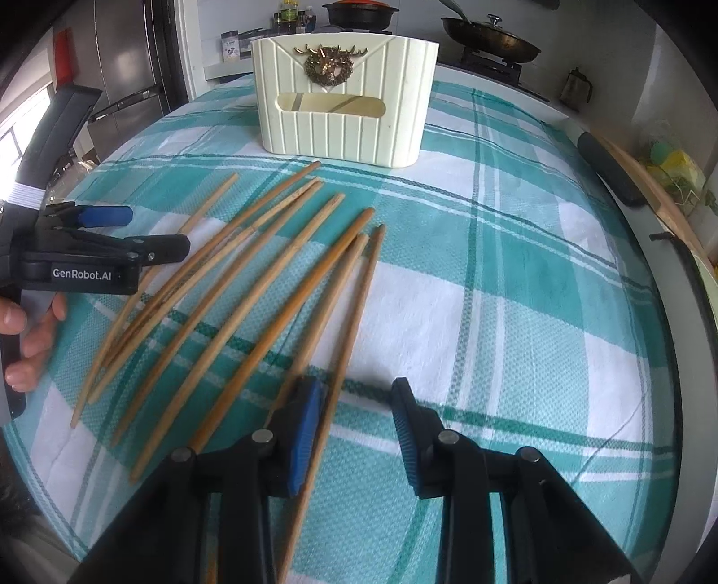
<question>Could you figure out which of pixel <477, 357> and the cream holder @ <343, 103> is farther away?</question>
<answer>cream holder @ <343, 103></answer>
<question>I need the depth offset of the teal-check tablecloth @ <516, 292> relative to pixel <431, 526>, please. Give it in mm.</question>
<answer>67</answer>
<question>If I'm looking through this camera, how far away is pixel <381, 264>? Give it in mm.</question>
<answer>165</answer>
<question>Give me the depth of pixel <499, 164>. Give it in mm.</question>
<answer>248</answer>
